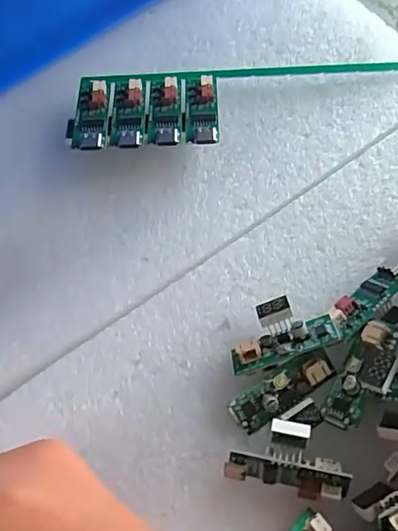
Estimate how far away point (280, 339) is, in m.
0.184
